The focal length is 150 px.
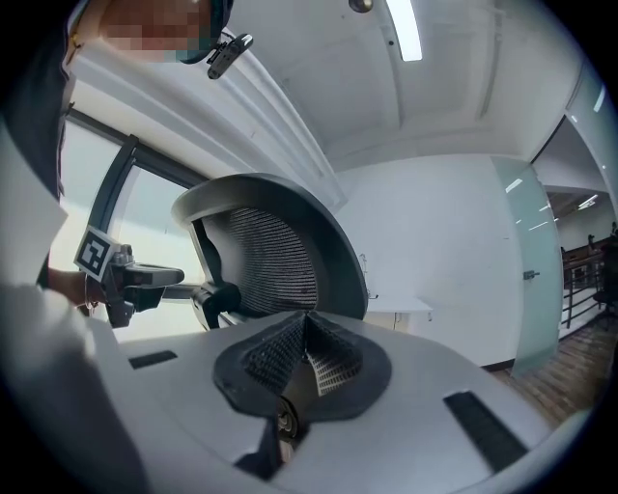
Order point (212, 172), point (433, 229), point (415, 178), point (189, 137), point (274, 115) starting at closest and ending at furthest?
point (189, 137)
point (274, 115)
point (212, 172)
point (433, 229)
point (415, 178)

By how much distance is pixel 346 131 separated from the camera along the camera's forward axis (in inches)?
79.63

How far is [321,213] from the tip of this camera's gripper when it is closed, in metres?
0.082

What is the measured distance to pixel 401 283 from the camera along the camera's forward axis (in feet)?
4.249

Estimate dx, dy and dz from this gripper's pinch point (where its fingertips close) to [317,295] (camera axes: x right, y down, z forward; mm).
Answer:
(14, 2, 40)

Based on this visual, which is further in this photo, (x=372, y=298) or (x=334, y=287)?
(x=372, y=298)

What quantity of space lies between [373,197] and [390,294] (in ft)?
3.697

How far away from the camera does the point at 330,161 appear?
2201 mm

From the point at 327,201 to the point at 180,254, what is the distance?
1.658 meters

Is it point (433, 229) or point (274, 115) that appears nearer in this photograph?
point (274, 115)

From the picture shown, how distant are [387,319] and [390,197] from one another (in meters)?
1.309

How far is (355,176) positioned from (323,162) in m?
0.860

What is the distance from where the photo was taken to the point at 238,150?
101.5 cm

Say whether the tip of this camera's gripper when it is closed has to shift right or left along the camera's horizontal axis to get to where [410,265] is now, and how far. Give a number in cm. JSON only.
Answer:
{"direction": "right", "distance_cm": 102.0}

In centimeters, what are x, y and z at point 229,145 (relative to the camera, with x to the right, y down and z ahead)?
(-63.5, -76.8, 93.4)

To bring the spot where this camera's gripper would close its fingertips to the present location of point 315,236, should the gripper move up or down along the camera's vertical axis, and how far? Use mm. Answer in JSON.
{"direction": "up", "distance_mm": 58}

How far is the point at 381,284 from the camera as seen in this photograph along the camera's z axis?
138.5cm

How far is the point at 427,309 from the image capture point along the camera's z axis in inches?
28.67

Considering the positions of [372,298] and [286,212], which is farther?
[372,298]

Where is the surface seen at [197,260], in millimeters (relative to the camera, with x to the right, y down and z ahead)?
(-907, 140, 1001)

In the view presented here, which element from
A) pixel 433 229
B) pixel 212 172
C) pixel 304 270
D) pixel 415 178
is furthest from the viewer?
pixel 415 178

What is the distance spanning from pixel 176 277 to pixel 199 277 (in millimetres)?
1087

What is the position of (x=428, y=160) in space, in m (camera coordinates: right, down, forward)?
(1.478, -1.029, 1.382)

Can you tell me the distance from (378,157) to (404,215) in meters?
1.033

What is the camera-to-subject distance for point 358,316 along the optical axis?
0.143 metres

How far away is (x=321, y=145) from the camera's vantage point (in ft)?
7.172

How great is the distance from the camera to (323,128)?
1.974m
